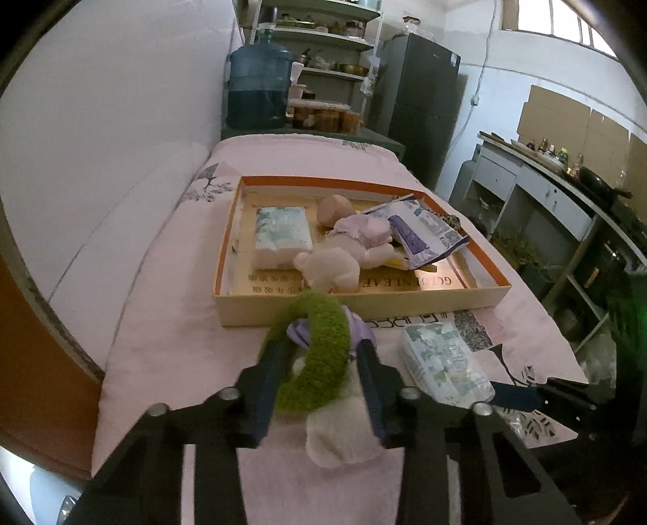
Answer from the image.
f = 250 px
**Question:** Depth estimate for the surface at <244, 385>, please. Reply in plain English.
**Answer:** Approximately 3.2 inches.

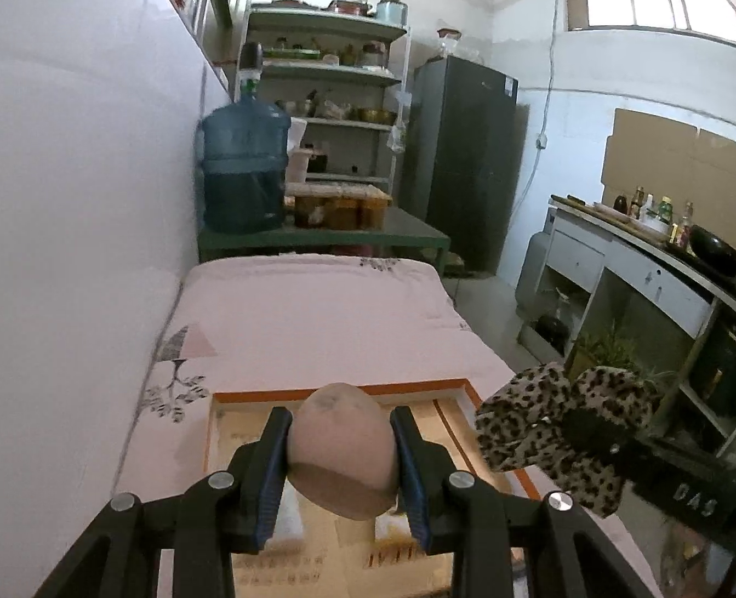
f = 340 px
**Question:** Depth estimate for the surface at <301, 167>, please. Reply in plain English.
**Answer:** Approximately 52.6 inches.

